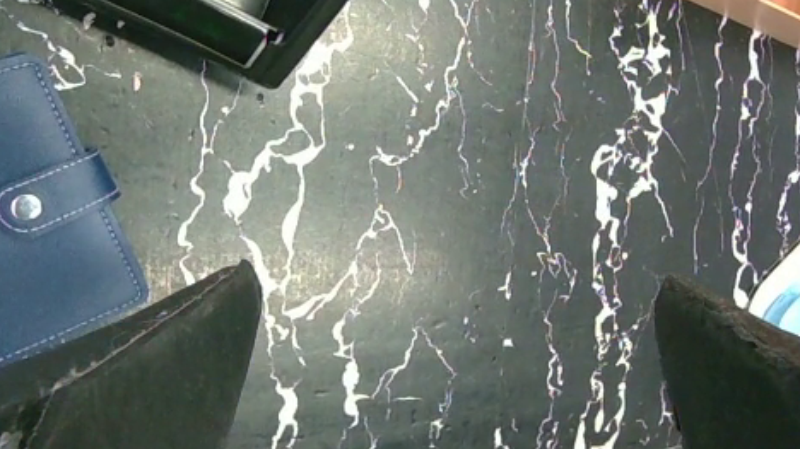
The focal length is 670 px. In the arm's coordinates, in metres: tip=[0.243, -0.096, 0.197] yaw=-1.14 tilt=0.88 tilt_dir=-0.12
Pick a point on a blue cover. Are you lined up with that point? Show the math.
Blue cover: pixel (26, 272)
Where the gripper would land if it went straight down: (243, 181)
Error right in the picture ≈ -0.086 m
Error up in the picture ≈ -0.025 m
Picture right, in the arm's axes = (cos(yaw), sin(yaw)) = (cos(-1.14), sin(-1.14)) = (0.418, -0.909)
Picture up, in the arm's axes = (-sin(yaw), cos(yaw)) = (0.909, 0.418)
Move = error right × picture right + error up × picture up = -0.086 × (0.418, -0.909) + (-0.025) × (0.909, 0.418) = (-0.059, 0.068) m
Goal = tip + move = (0.243, -0.096) + (-0.059, 0.068) = (0.184, -0.028) m
Length of the move = √((-0.059)² + 0.068²) = 0.090 m
Lined up (within 0.02 m)? 0.090 ≥ 0.02, so no
